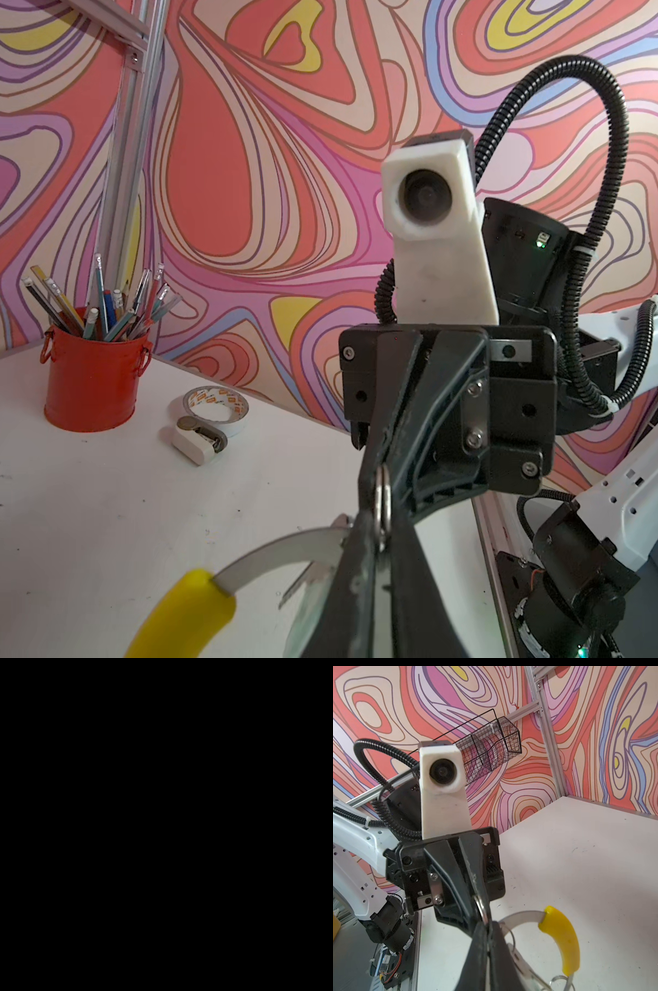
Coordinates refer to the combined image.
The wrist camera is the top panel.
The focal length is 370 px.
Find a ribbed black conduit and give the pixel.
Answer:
(617, 143)

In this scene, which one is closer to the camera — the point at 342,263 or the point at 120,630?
the point at 120,630

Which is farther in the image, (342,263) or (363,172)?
(342,263)

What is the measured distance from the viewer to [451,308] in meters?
0.173

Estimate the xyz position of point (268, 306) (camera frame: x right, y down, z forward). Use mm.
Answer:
(-104, -38, 695)

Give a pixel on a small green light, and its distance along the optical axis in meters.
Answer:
[542, 240], 0.201 meters

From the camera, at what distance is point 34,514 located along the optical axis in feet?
1.279

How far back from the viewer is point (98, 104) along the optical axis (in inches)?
23.99

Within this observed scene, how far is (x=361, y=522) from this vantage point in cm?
8.7

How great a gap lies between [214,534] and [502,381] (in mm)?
370

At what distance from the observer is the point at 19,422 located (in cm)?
48.2

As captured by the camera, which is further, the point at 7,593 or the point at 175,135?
the point at 175,135

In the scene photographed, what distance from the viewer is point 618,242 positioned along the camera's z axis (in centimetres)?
53.1

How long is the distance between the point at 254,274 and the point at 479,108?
1.472ft

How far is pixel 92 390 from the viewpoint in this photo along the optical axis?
1.564 feet

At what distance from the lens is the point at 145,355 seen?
514 mm

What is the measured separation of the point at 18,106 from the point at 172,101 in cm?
20.0

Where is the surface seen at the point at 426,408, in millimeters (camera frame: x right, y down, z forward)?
(33, 25, 120)

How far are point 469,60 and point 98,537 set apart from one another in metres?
0.713
